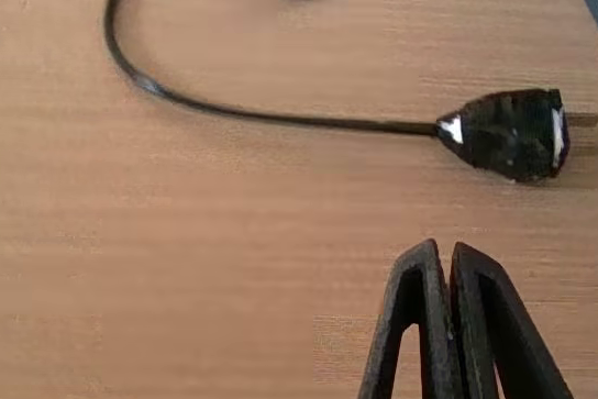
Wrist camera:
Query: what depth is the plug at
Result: The z-distance from the camera to the plug is 9.1 inches.
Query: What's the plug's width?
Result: From the image, the width of the plug is estimated at 1.4 inches.
